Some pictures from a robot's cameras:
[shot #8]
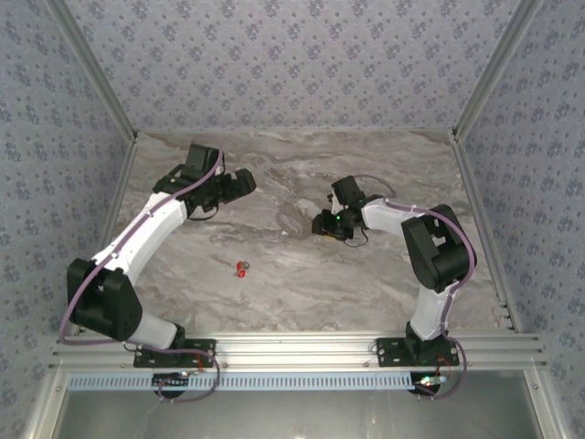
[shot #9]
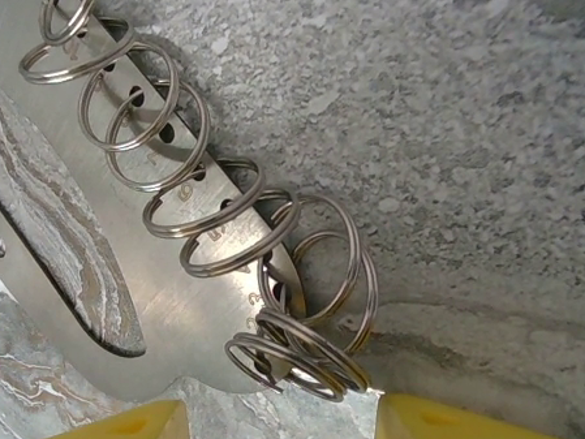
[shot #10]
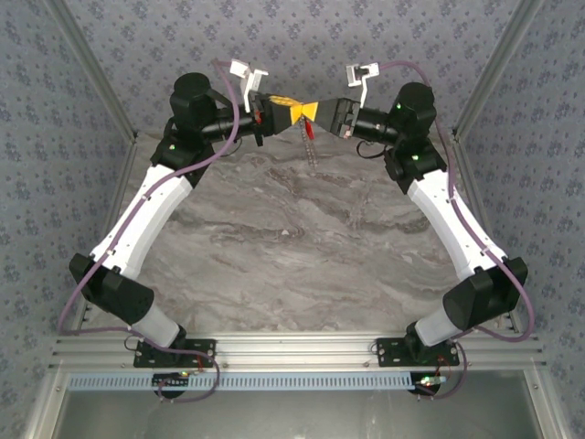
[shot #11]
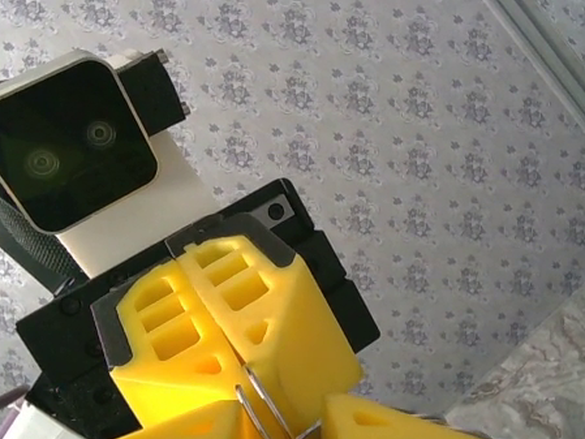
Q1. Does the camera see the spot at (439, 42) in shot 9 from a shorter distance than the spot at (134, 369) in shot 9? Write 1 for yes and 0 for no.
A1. 1

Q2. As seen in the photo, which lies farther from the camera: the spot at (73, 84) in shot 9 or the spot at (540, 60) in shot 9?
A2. the spot at (73, 84) in shot 9

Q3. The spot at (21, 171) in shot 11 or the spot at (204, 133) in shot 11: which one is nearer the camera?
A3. the spot at (21, 171) in shot 11

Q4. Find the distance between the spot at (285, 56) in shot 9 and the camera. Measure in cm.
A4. 9 cm

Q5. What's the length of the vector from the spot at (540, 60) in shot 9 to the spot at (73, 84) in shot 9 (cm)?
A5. 9 cm

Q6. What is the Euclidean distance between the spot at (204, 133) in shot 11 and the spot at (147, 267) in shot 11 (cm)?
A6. 56 cm

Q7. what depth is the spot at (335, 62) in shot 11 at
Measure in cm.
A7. 71 cm

